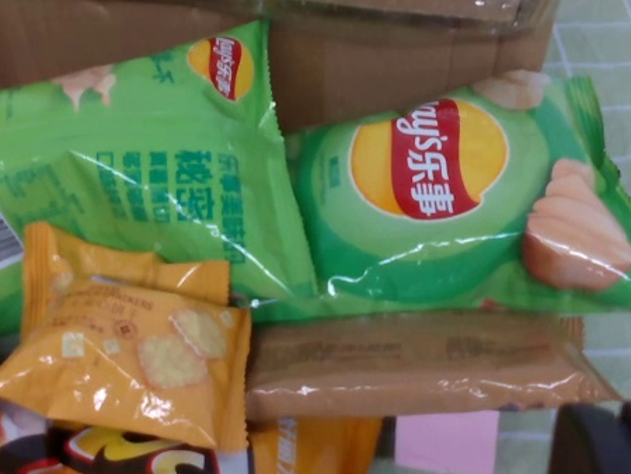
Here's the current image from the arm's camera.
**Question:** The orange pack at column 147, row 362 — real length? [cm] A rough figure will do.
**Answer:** 8 centimeters

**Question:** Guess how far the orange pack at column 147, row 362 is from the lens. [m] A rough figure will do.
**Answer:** 0.28 meters

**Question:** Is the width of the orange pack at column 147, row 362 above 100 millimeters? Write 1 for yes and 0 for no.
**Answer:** 0

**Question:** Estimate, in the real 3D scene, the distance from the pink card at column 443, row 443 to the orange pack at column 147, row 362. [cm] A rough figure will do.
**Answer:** 11 centimeters

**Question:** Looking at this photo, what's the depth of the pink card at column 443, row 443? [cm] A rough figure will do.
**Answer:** 31 centimeters

